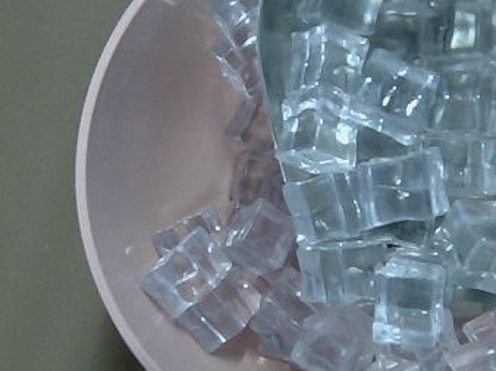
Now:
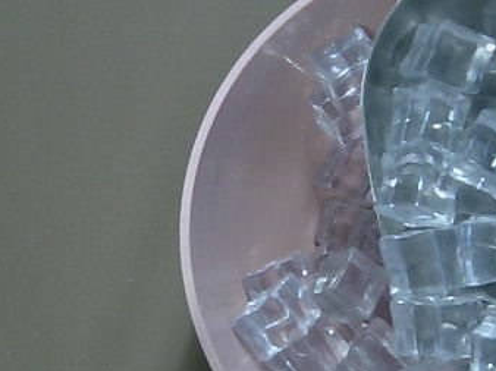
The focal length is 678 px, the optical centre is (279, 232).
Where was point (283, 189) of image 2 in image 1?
[193, 145]
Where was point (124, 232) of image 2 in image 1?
[35, 198]
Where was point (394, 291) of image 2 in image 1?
[300, 238]
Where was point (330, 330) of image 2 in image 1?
[245, 284]
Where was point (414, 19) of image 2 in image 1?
out of view
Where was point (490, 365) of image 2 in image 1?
[396, 305]
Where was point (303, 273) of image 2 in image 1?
[215, 228]
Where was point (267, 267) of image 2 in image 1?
[177, 223]
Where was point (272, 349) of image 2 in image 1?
[183, 305]
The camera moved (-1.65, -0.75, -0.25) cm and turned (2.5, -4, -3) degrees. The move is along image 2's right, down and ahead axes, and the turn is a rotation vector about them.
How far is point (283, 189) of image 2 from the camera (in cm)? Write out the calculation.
In image 1: (193, 145)
Lens distortion: small
Corrected for the turn = (193, 145) rotated by (-2.5, 4, 3) degrees = (245, 172)
Disparity in x = 245 - 283 = -38 px
Pixels from centre = 245 - 279 = -34 px
Depth = (focal length * move right - pixels from centre * move ahead) / disparity = (678 * (-1.65) - (-34) * (-0.25)) / (-38) = (-1118.7 - 8.5) / (-38) = -1127.2 / (-38) = 29.7 cm
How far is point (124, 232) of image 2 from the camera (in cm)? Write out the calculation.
In image 1: (35, 198)
Lens distortion: small
Corrected for the turn = (35, 198) rotated by (-2.5, 4, 3) degrees = (89, 217)
Disparity in x = 89 - 124 = -35 px
Pixels from centre = 89 - 279 = -190 px
Depth = (focal length * move right - pixels from centre * move ahead) / disparity = (678 * (-1.65) - (-190) * (-0.25)) / (-35) = (-1118.7 - 47.5) / (-35) = -1166.2 / (-35) = 33.3 cm
